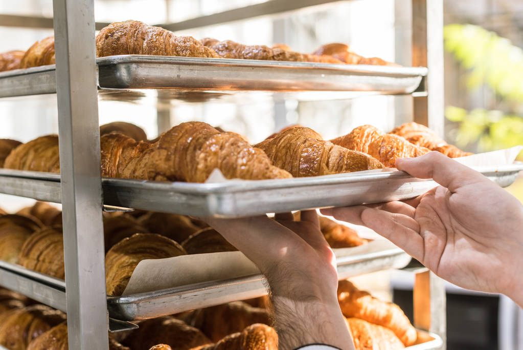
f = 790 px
- Compute the depth of the flaky croissant near x=199, y=156 in camera coordinates.
- The flaky croissant near x=199, y=156 lies at roughly 61.6 cm from the camera.
- Before I go further, how long is the flaky croissant near x=199, y=156?
- The longest side of the flaky croissant near x=199, y=156 is approximately 15.0 cm.
